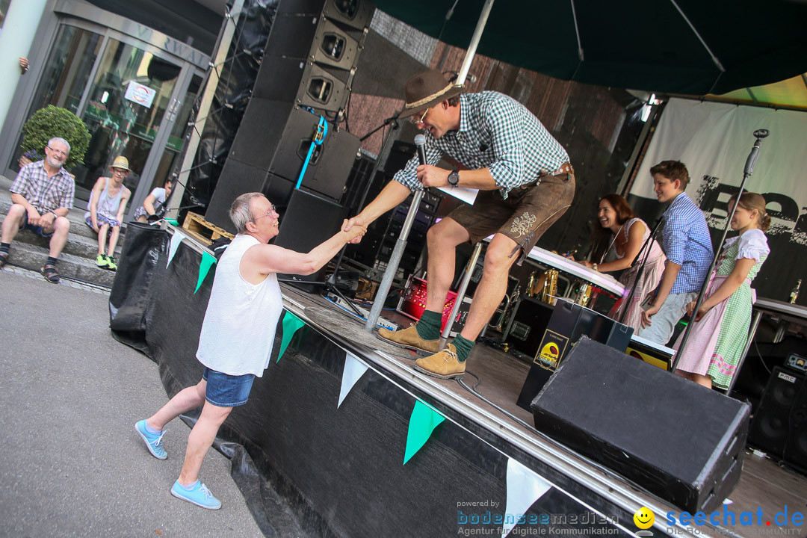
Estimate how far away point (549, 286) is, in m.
4.594
